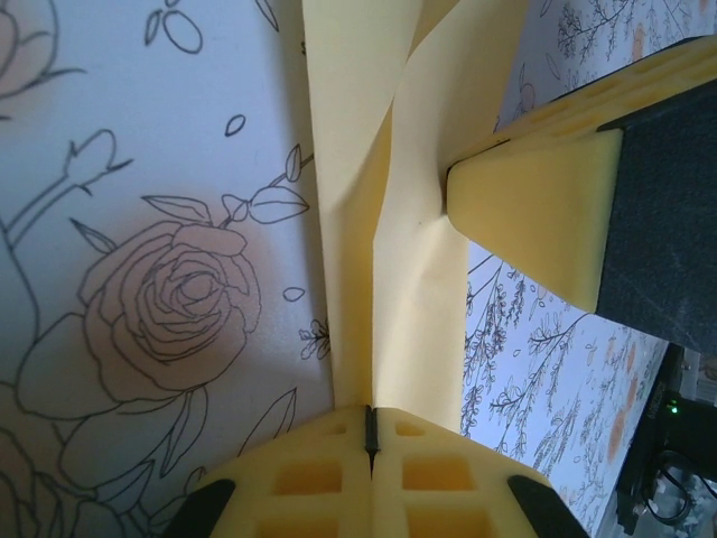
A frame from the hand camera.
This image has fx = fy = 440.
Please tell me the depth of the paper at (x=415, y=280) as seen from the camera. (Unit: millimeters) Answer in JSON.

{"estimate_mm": 100}

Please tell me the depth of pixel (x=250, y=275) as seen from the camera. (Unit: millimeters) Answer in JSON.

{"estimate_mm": 72}

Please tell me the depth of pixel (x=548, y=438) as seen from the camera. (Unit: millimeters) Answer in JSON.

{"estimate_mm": 197}

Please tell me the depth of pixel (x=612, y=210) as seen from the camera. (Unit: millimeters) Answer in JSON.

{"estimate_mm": 77}

